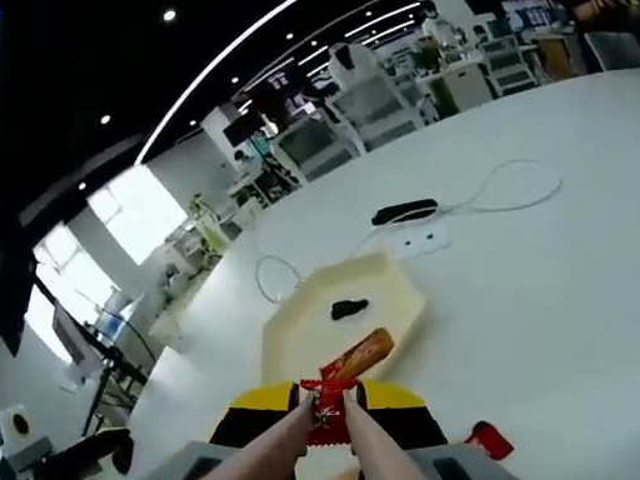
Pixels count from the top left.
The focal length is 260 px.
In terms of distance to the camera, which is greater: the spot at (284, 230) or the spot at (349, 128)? The spot at (349, 128), I'd say.
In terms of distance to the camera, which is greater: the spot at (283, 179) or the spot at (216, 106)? The spot at (216, 106), I'd say.
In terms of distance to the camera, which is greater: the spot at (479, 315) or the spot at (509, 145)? The spot at (509, 145), I'd say.
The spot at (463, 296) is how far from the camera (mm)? The depth is 233 millimetres.
